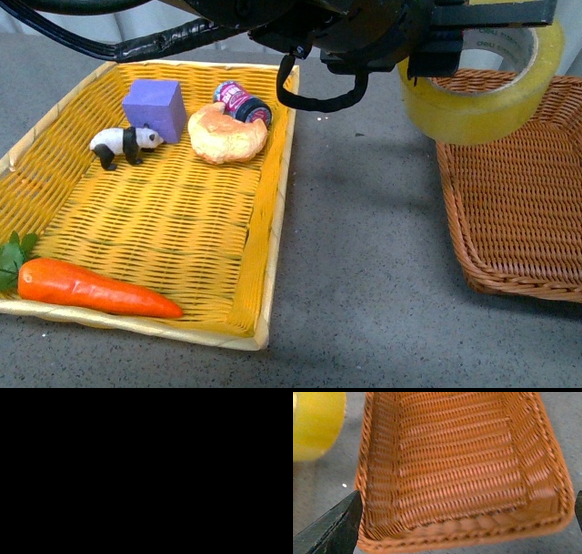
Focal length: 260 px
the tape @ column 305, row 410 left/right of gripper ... left
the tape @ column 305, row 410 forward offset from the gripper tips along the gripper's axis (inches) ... 5
